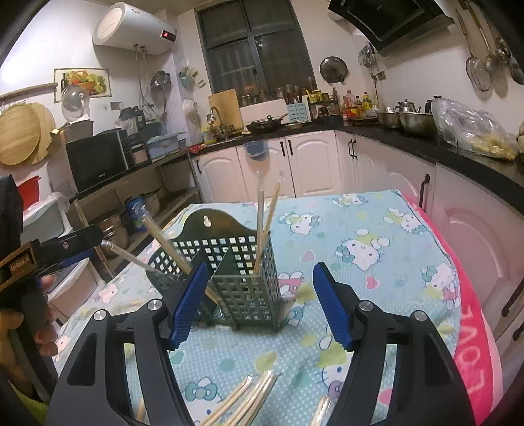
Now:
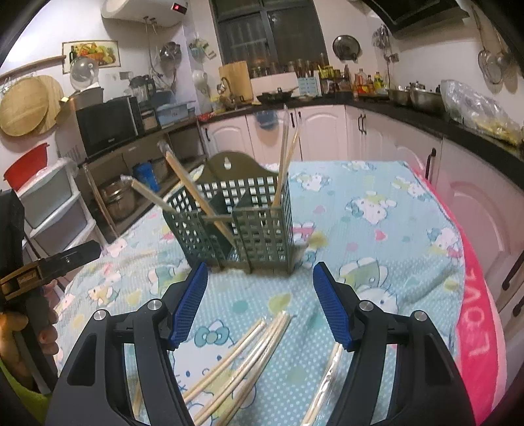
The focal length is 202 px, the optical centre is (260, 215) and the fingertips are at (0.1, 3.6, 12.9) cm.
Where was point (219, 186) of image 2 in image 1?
[201, 244]
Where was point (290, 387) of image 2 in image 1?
out of view
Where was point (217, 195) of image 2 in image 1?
[200, 252]
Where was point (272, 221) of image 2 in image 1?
[253, 287]
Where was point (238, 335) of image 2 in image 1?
[226, 392]
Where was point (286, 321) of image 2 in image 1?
[272, 381]
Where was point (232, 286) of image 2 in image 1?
[219, 344]
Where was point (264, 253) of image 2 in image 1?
[248, 313]
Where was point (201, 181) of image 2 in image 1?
[182, 239]
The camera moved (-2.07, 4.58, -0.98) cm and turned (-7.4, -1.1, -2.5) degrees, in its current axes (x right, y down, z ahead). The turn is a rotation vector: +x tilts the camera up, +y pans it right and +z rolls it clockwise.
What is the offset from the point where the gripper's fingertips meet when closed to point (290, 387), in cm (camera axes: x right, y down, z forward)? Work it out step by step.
Same point in image 1: out of view, so can't triangulate
Estimated depth ≈ 14.2 cm
Right of the camera ≈ 3.0 cm
Down from the camera ≈ 16.9 cm
Offset = (right, down, depth) - fingertips = (3.0, 16.9, 14.2) - (0.1, 3.6, 12.9) = (2.9, 13.3, 1.3) cm
Between the fingers? no
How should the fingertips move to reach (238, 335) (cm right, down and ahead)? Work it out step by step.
Same point in image 1: (226, 392)
Lens distortion: too large to triangulate
Estimated depth ≈ 20.5 cm
Right of the camera ≈ -2.6 cm
Down from the camera ≈ 14.0 cm
Offset = (right, down, depth) - fingertips = (-2.6, 14.0, 20.5) - (0.1, 3.6, 12.9) = (-2.7, 10.4, 7.6) cm
Between the fingers? no
